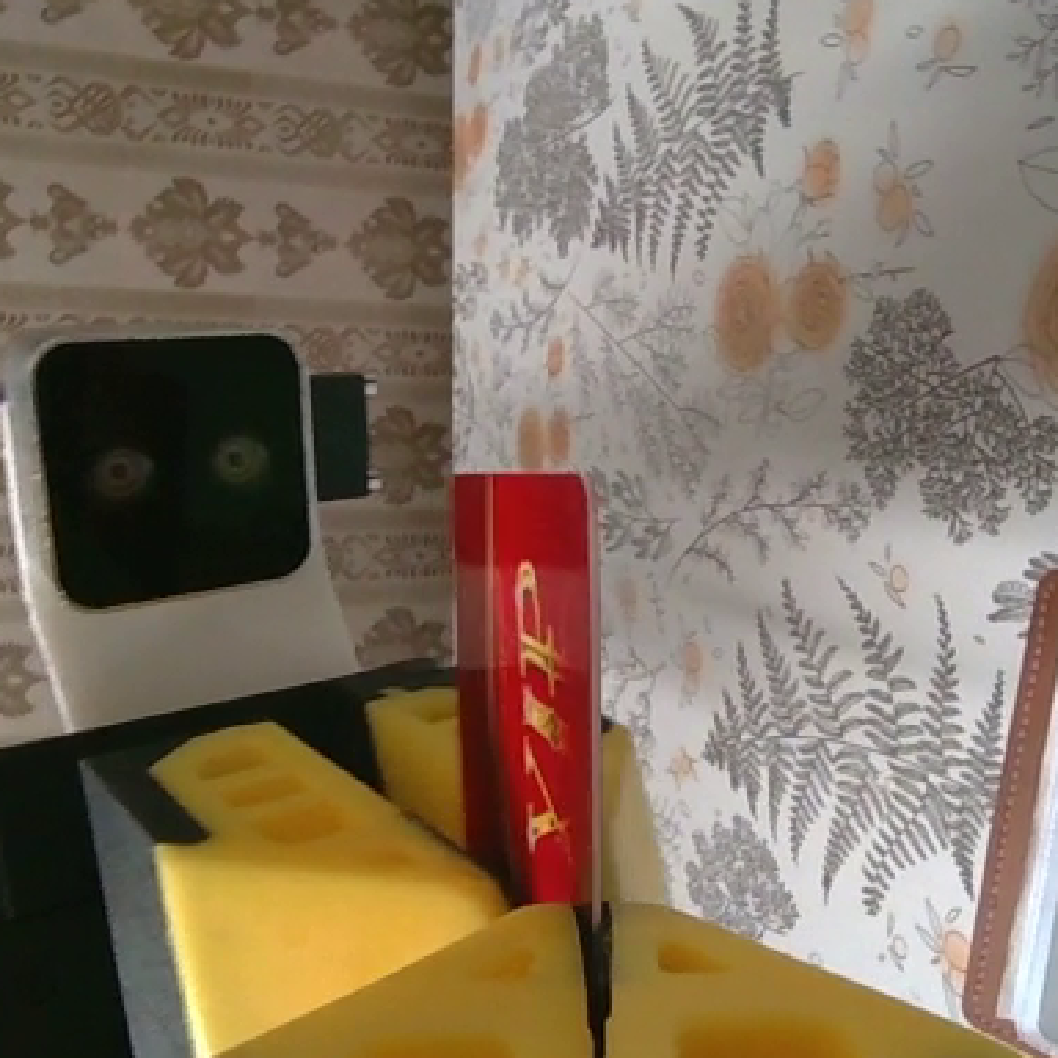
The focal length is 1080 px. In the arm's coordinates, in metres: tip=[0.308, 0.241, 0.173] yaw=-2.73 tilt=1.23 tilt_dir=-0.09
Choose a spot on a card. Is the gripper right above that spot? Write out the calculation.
Card: pixel (527, 687)
Going straight down, the gripper lands: right of the picture
Offset right in the picture ≈ -0.002 m
Offset up in the picture ≈ 0.024 m
Picture right, in the arm's axes = (cos(yaw), sin(yaw)) = (cos(-2.73), sin(-2.73)) = (-0.916, -0.400)
Picture up, in the arm's axes = (-sin(yaw), cos(yaw)) = (0.400, -0.916)
Move = offset right × picture right + offset up × picture up = -0.002 × (-0.916, -0.400) + 0.024 × (0.400, -0.916) = (0.011, -0.021) m
Goal = tip + move = (0.308, 0.241) + (0.011, -0.021) = (0.319, 0.220) m
Length of the move = √(0.011² + (-0.021)²) = 0.024 m
Lined up (within 0.02 m)? 0.024 ≥ 0.02, so no
